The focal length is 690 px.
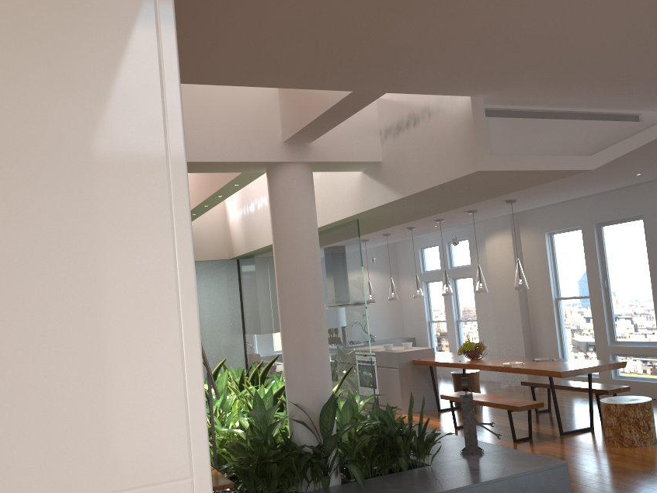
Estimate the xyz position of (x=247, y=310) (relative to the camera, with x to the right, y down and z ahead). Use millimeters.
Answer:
(-1034, 821, 8776)

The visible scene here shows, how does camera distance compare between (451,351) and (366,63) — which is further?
(451,351)

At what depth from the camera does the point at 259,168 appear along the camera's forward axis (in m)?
4.85

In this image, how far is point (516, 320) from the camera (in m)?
10.8

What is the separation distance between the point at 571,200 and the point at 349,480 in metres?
6.36

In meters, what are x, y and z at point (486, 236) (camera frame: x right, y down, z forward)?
(2.63, -0.17, 11.43)

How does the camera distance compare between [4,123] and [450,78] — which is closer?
[4,123]

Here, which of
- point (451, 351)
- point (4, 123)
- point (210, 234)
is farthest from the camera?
point (451, 351)

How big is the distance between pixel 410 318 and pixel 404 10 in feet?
38.4

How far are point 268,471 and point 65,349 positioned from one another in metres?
3.61

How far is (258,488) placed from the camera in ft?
15.8

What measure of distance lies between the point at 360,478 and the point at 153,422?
353cm

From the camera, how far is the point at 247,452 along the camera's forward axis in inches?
183

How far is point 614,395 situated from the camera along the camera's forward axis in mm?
7578

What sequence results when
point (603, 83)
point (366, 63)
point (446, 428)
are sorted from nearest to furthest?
point (366, 63) → point (603, 83) → point (446, 428)

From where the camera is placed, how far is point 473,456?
16.6 feet

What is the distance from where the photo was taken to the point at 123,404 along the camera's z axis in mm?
1091

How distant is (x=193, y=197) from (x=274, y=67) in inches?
163

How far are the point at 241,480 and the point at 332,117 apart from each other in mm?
2414

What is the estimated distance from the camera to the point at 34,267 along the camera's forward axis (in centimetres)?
106

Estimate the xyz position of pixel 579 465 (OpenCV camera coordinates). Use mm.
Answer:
(2160, 1882, 5891)

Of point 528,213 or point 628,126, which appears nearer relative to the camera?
point 628,126

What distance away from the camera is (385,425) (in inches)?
194
